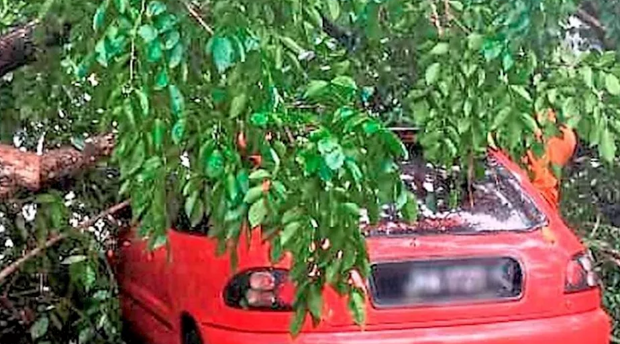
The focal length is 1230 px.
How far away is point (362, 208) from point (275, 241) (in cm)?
23

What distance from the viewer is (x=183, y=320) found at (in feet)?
16.3

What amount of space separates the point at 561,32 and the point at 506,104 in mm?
1170

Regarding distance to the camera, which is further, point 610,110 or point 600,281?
point 600,281

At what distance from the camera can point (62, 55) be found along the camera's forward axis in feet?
14.3

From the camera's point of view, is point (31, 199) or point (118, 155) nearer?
point (118, 155)

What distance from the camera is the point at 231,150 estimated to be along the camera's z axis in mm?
3018

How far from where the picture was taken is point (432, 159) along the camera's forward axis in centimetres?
369

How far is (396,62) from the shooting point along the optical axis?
15.7 feet

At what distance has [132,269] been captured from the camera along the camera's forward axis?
5804 mm

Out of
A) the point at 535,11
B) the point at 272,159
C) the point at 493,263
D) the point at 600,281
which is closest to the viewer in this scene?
the point at 272,159

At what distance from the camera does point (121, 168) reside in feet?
10.7

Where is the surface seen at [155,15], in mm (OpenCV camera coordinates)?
(-369, -373, 2935)

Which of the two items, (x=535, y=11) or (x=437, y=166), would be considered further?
(x=437, y=166)

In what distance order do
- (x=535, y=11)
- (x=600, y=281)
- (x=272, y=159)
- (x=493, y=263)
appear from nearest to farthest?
(x=272, y=159)
(x=535, y=11)
(x=493, y=263)
(x=600, y=281)

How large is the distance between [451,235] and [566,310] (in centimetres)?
52

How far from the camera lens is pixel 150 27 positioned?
2.92m

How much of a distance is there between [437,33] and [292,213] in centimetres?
101

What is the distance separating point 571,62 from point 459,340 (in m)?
1.26

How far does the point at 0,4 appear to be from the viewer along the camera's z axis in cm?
412

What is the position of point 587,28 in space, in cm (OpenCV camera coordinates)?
(137, -71, 616)

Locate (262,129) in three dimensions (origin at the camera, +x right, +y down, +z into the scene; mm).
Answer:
(-117, -106, 3039)

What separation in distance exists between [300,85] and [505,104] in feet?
1.94
